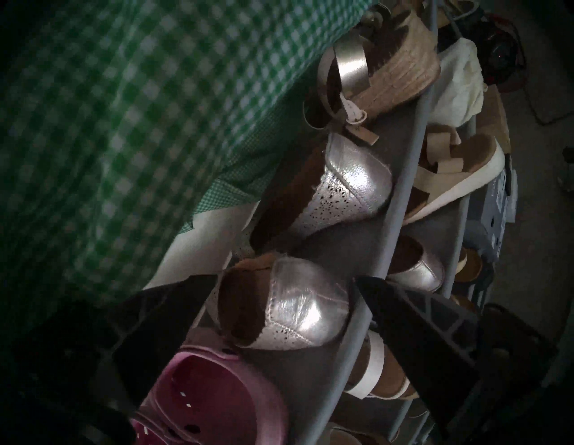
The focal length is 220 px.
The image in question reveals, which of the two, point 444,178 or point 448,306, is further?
point 444,178

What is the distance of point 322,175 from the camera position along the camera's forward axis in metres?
0.168

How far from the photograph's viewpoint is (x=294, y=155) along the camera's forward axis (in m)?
0.375

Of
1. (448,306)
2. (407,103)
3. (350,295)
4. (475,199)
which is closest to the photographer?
(448,306)

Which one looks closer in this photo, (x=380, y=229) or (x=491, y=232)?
(x=380, y=229)

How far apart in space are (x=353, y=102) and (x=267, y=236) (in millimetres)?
176

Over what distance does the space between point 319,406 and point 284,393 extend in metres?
0.049

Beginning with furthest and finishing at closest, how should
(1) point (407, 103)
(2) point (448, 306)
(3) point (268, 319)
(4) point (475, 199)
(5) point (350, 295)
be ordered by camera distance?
(4) point (475, 199) → (1) point (407, 103) → (5) point (350, 295) → (3) point (268, 319) → (2) point (448, 306)

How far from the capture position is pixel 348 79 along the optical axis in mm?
190

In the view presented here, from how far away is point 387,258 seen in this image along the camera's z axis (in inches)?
6.45

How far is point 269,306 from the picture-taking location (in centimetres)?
13.5

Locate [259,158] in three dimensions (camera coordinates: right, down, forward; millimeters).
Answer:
(-45, -111, 379)

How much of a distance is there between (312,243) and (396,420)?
9.69 inches

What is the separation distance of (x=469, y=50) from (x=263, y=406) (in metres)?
0.607

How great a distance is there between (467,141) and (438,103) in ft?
0.353

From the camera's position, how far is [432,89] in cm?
20.7

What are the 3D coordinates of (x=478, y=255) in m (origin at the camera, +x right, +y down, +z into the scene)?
(0.344, 0.061, 0.340)

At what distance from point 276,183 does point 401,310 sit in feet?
1.055

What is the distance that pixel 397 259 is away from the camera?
0.280m

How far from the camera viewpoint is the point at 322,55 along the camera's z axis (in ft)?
0.847

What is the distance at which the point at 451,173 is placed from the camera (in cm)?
26.4

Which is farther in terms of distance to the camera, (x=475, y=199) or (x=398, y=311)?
(x=475, y=199)

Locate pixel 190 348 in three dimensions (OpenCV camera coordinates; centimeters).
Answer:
(-9.8, 13.1, 20.9)
